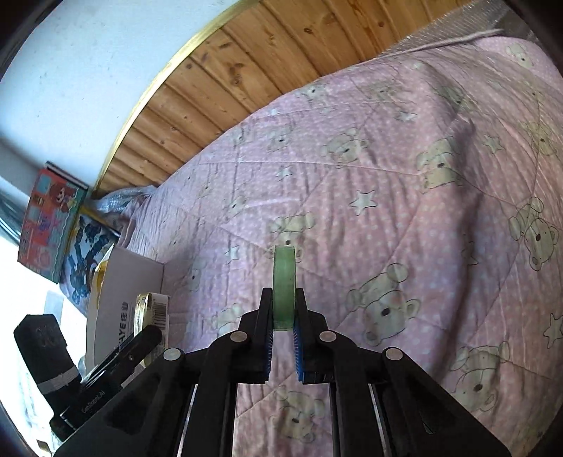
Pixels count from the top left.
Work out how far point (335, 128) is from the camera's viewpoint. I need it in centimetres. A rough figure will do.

26 centimetres

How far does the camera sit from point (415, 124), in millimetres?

187 millimetres

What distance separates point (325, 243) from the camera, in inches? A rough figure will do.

8 inches

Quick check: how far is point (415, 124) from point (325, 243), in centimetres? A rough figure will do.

17 centimetres

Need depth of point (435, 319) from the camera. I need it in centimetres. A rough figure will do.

11 centimetres

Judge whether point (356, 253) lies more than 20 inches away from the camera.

no

